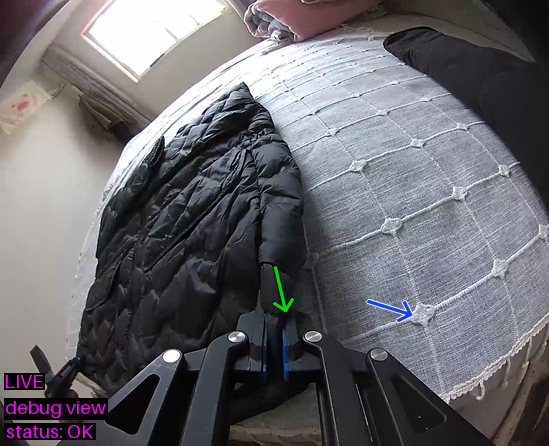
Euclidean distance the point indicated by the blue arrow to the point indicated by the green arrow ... 7.8 centimetres.
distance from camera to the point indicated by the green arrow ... 10.3 centimetres.
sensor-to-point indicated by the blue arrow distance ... 10.5 centimetres.
